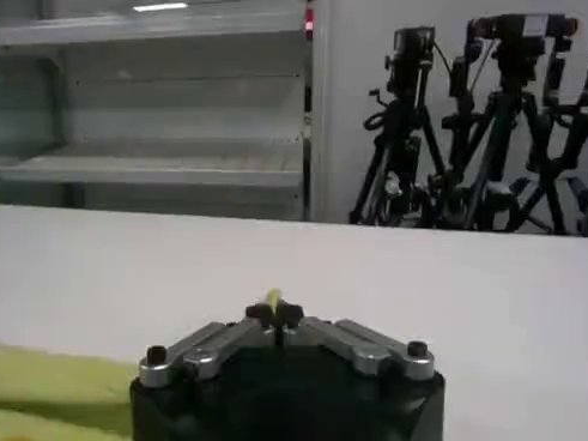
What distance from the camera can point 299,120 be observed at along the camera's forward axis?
1.309 m

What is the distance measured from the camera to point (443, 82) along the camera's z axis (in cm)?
133.8

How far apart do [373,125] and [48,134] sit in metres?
1.101

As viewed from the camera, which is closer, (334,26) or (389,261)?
(389,261)

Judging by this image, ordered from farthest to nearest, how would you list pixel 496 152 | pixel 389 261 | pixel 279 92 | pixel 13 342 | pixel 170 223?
pixel 279 92 > pixel 496 152 > pixel 170 223 > pixel 389 261 > pixel 13 342

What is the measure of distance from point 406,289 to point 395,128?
2.216 ft

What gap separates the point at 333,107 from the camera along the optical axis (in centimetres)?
140.5

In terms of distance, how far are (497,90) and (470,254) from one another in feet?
2.709

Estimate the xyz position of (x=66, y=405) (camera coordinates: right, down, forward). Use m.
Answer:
(-0.145, 0.118, 0.239)

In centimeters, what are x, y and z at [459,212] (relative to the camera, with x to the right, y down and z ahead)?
(45.1, -2.1, 112.2)

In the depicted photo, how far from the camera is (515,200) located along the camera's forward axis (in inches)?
46.41

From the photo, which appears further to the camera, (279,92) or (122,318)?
(279,92)

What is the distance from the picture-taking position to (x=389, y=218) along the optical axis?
1060 millimetres

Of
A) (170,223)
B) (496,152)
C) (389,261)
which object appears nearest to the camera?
(389,261)

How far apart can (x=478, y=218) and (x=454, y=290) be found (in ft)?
2.618

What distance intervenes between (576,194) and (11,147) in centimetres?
169.7

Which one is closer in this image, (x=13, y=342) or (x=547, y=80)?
(x=13, y=342)

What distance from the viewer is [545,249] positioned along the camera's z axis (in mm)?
467

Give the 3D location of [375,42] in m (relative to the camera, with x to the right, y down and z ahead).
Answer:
(0.269, -0.592, 1.352)

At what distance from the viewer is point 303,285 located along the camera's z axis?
391 mm

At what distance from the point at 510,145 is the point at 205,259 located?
1.027 m

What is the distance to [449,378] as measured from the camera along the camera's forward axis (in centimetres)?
28.2

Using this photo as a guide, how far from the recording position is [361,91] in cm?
138.8
